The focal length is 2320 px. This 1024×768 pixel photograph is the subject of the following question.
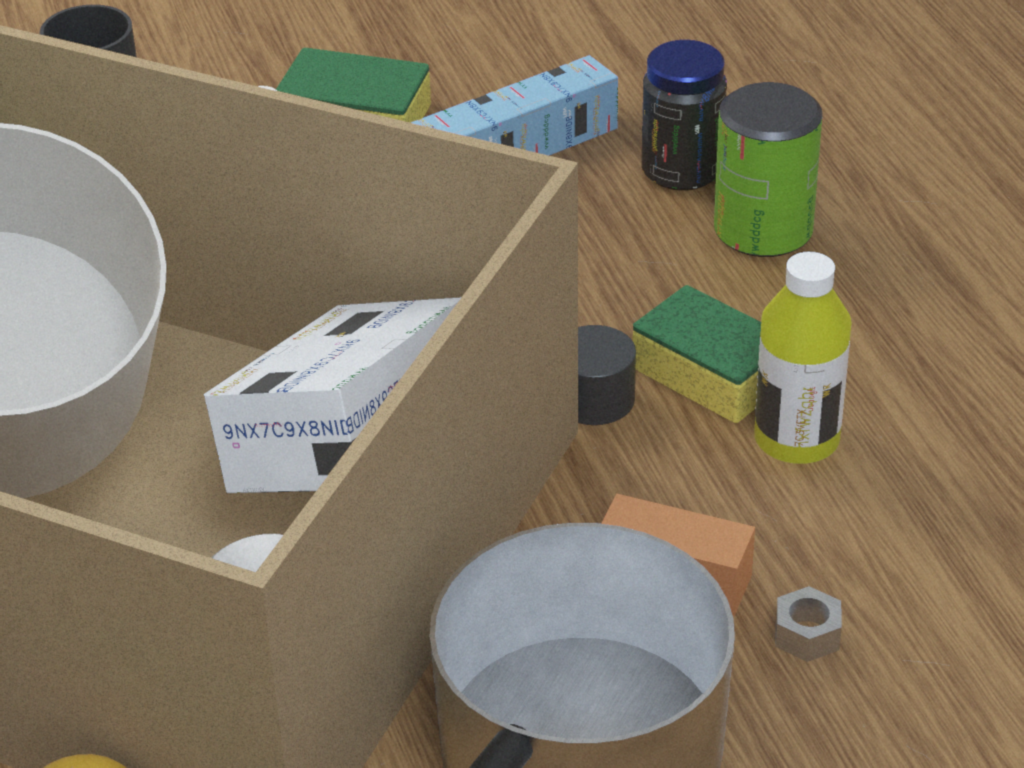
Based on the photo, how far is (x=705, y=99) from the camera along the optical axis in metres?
1.72

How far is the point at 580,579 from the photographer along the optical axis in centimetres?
138.3

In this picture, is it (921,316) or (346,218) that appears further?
(921,316)

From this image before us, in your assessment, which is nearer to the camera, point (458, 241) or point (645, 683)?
point (645, 683)

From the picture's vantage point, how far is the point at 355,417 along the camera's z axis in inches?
53.40

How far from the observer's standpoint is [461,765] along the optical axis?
1297 millimetres

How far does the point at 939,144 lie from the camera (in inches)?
71.63

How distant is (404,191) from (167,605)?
396mm

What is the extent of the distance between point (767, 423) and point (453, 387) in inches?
11.40

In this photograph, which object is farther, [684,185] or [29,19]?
[29,19]

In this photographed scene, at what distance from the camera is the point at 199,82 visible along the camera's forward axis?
150.3 centimetres

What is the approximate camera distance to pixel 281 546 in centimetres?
116.8

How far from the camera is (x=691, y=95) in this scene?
1.72 m

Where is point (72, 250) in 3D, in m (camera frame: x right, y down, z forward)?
(-0.282, -0.086, 1.487)

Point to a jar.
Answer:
(682, 114)

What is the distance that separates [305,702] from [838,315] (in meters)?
0.45

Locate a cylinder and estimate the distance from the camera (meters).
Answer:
[605, 374], 1.543 meters

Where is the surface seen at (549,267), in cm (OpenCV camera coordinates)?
(2.3, -7.2, 142.4)

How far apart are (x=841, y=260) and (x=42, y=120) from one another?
583mm
